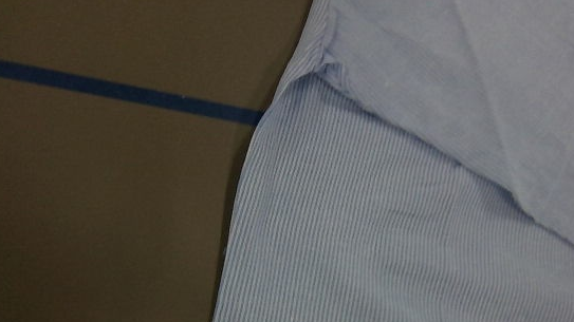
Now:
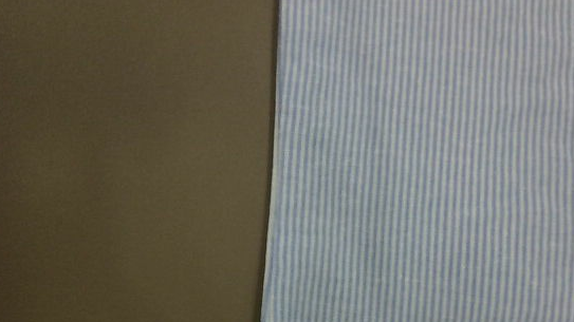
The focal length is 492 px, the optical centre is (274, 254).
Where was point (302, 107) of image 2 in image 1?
out of view
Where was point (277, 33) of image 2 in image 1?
out of view
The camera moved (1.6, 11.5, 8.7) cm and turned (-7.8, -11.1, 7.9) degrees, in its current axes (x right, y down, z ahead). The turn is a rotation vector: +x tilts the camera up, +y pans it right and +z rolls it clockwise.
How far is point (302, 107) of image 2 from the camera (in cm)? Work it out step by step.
Match in image 1: out of view, so can't triangulate
Depth by eye: about 16.6 cm
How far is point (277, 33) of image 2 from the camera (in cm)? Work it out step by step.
Match in image 1: out of view, so can't triangulate
Depth by eye: about 16.8 cm
